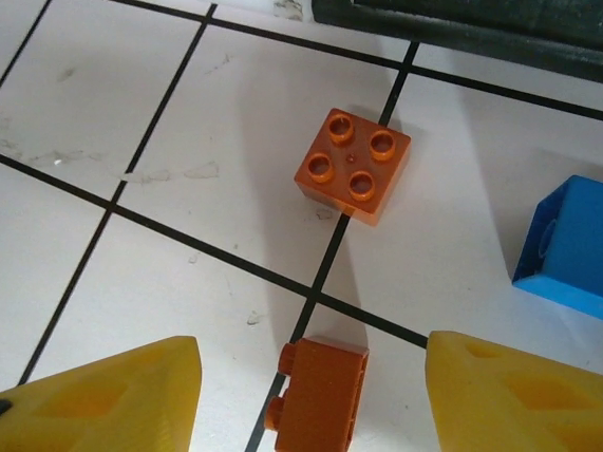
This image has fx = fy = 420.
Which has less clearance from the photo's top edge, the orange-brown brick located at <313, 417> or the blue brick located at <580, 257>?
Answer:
the blue brick
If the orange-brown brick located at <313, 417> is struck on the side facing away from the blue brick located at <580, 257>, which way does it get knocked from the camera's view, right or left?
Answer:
right
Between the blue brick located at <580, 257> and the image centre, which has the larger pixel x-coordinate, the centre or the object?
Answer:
the object
